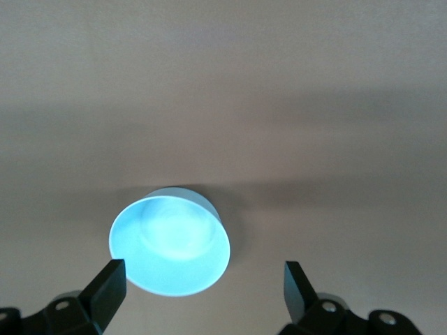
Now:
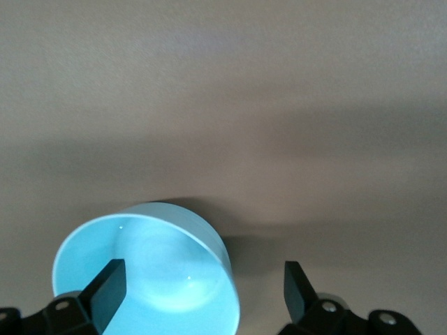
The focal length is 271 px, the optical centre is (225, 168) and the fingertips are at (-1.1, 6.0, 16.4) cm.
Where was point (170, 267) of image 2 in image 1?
[180, 229]
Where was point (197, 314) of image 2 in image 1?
[199, 260]
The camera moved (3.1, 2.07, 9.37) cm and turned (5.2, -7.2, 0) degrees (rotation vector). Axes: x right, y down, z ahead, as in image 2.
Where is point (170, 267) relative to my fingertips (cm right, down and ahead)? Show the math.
Match in image 1: (180, 229)
Lens distortion: small
Corrected for the turn = (180, 229) rotated by (-5.2, 7.2, 0) degrees = (214, 255)
Disparity in x = 214 - 170 = 44 px
Pixels from centre = 214 - 225 = -11 px
Depth = (focal length * move right - pixels from centre * move ahead) / disparity = (271 * 3.1 - (-11) * 9.37) / 44 = (840.1 - (-103.07)) / 44 = 943.17 / 44 = 21.4 cm
Right of the camera = (x - centre x) * depth / focal length = (170 - 225) * 21.4 / 271 = -4.3 cm
Down from the camera = (y - centre y) * depth / focal length = (267 - 168) * 21.4 / 271 = 7.8 cm
Offset = (right, down, depth) - fingertips = (-4.3, 7.8, 21.4) - (-1.1, 6.0, 16.4) = (-3.2, 1.8, 5.0) cm
If I closed now, would that point be between the fingertips? no
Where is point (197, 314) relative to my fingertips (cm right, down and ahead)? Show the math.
Match in image 1: (199, 260)
Lens distortion: small
Corrected for the turn = (199, 260) rotated by (-5.2, 7.2, 0) degrees = (233, 288)
Disparity in x = 233 - 197 = 36 px
Pixels from centre = 233 - 225 = 8 px
Depth = (focal length * move right - pixels from centre * move ahead) / disparity = (271 * 3.1 - 8 * 9.37) / 36 = (840.1 - 74.96) / 36 = 765.14 / 36 = 21.3 cm
Right of the camera = (x - centre x) * depth / focal length = (197 - 225) * 21.3 / 271 = -2.2 cm
Down from the camera = (y - centre y) * depth / focal length = (314 - 168) * 21.3 / 271 = 11.5 cm
Offset = (right, down, depth) - fingertips = (-2.2, 11.5, 21.3) - (-1.1, 6.0, 16.4) = (-1.1, 5.5, 4.9) cm
If I closed now, would that point be between the fingertips? no
